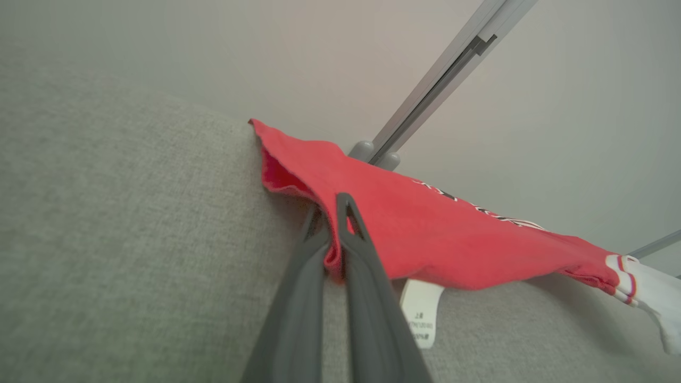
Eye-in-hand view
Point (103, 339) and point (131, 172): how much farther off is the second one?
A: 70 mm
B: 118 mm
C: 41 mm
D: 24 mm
C
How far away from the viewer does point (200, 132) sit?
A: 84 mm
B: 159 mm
B
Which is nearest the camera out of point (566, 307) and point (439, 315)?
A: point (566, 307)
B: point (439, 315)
B
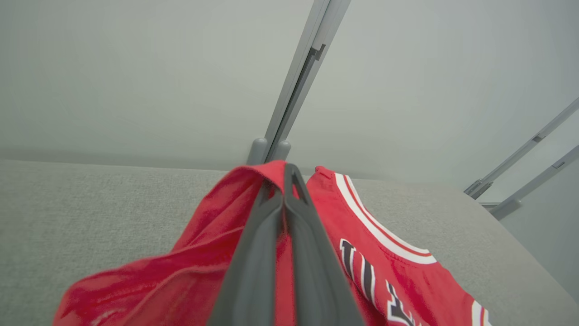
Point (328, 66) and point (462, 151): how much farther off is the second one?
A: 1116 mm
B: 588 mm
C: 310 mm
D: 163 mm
C
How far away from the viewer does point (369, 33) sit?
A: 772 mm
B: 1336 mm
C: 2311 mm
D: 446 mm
D
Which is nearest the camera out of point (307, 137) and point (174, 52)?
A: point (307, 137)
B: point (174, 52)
B
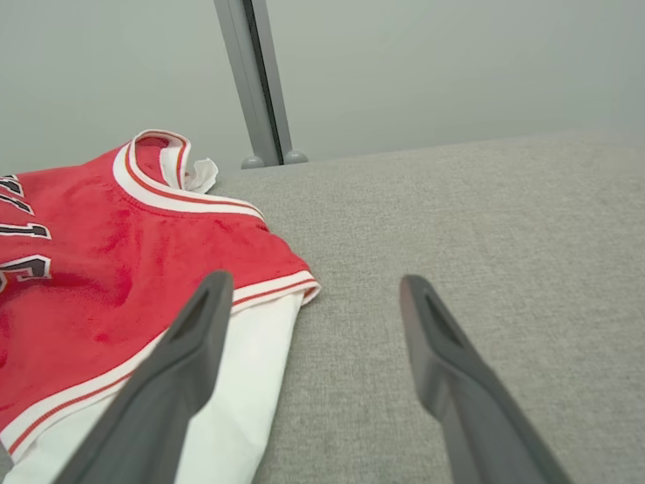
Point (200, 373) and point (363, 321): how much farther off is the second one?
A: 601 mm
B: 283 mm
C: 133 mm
C
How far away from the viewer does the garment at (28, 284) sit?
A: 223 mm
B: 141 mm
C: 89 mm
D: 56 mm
A
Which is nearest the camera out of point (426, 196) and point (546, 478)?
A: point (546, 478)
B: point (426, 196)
A
